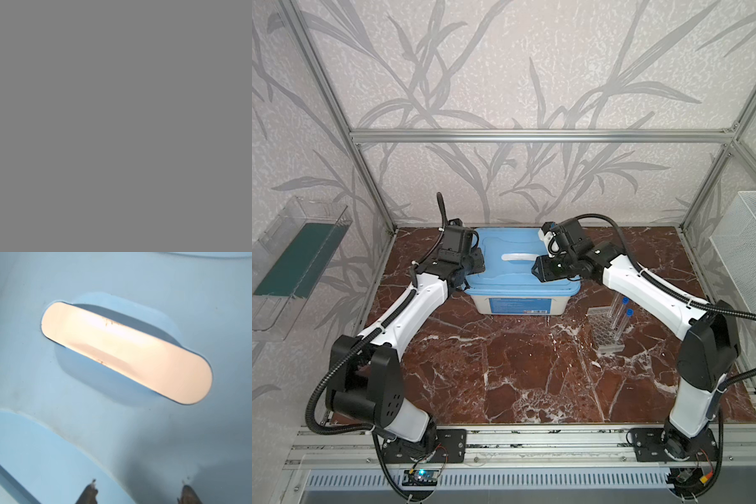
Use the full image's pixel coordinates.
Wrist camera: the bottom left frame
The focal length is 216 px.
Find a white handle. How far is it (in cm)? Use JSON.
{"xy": [124, 351], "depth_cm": 12.1}
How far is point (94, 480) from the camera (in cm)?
11.3
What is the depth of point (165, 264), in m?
0.121
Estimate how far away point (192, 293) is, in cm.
11.2
